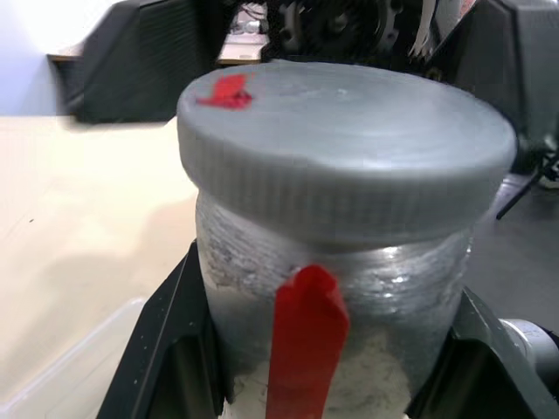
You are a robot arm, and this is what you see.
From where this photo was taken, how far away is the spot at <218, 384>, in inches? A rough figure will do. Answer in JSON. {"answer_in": 3}
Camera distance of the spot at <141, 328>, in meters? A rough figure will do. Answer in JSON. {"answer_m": 0.06}
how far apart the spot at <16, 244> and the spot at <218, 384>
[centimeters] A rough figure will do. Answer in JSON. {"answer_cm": 38}
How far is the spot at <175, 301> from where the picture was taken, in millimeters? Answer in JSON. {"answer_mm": 65}
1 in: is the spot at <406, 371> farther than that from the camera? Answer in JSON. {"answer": true}
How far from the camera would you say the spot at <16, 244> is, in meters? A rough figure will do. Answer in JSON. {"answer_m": 0.35}
